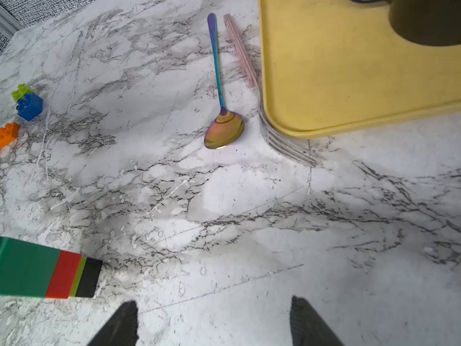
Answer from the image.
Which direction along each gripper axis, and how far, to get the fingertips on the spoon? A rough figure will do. 1 cm right, then 3 cm up, then 16 cm forward
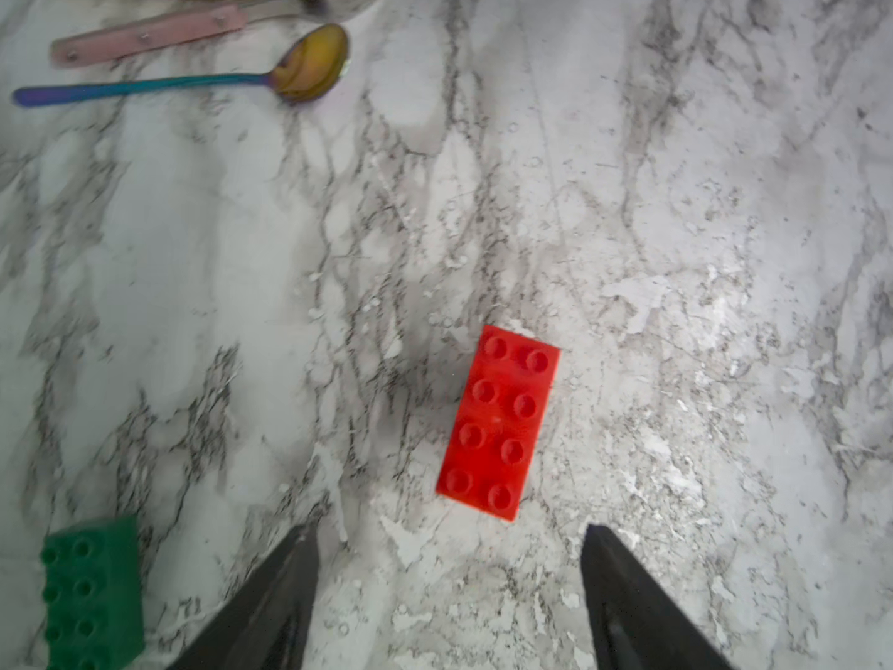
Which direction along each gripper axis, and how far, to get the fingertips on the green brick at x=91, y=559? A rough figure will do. 16 cm left, then 9 cm down, then 6 cm forward
